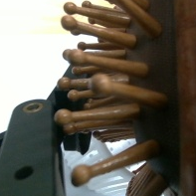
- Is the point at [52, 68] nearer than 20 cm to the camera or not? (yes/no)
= no
